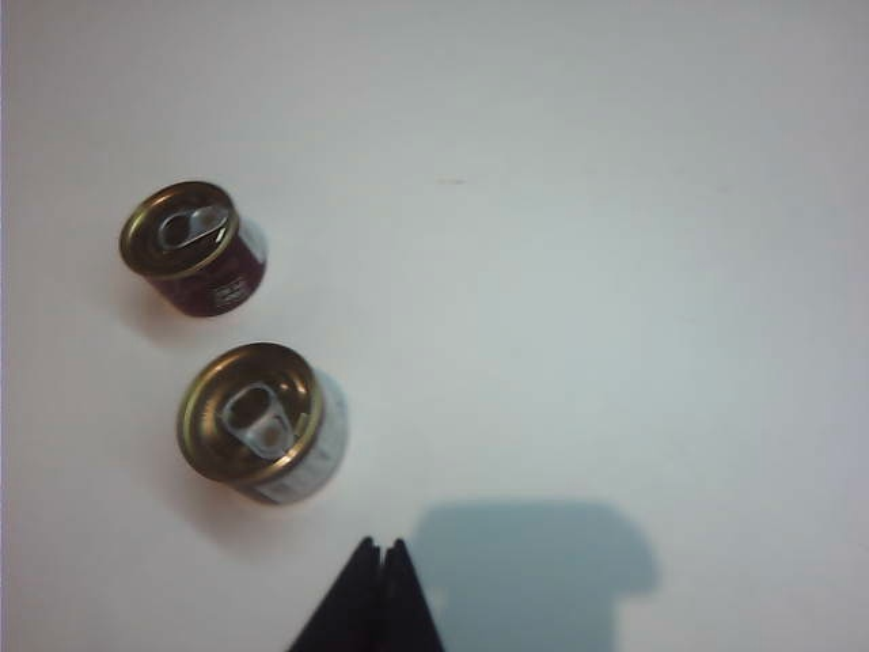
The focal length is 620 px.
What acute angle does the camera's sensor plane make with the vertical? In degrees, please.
59
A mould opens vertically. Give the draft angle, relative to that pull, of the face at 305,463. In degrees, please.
0
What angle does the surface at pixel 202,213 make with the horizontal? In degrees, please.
0
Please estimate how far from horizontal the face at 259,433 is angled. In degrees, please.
4
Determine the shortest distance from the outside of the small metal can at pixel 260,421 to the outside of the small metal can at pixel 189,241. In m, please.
0.048
